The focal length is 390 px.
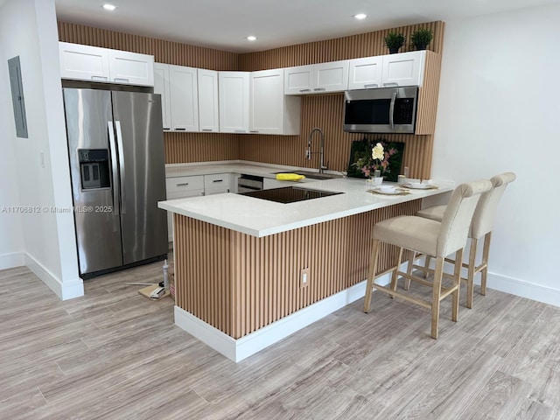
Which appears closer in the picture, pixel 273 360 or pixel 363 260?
pixel 273 360

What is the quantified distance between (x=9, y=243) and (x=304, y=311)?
10.6ft

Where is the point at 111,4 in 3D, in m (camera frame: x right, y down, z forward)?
(-1.43, -1.75, 3.28)

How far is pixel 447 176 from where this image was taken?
3762 millimetres

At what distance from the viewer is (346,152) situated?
14.6 ft

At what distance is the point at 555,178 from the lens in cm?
317

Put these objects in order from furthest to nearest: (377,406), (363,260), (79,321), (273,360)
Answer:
(363,260), (79,321), (273,360), (377,406)

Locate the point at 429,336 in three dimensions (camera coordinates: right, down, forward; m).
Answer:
(1.07, 0.91, 2.76)

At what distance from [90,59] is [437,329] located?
12.6ft

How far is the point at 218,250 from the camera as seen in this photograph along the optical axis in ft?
7.76

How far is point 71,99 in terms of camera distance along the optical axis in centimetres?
322

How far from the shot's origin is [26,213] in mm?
3875

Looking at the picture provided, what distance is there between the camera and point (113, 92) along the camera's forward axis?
11.4ft

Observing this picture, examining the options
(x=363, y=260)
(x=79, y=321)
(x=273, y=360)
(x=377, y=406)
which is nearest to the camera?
(x=377, y=406)

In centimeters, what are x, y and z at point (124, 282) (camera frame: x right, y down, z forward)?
(-146, 68, 362)

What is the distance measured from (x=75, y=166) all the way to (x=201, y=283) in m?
1.71

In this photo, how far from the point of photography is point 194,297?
2.68m

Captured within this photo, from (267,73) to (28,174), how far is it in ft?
9.12

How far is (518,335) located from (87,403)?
9.36 feet

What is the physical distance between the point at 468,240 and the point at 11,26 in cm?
455

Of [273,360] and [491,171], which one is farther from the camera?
[491,171]

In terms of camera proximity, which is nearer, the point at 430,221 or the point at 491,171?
the point at 430,221

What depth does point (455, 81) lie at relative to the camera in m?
3.58
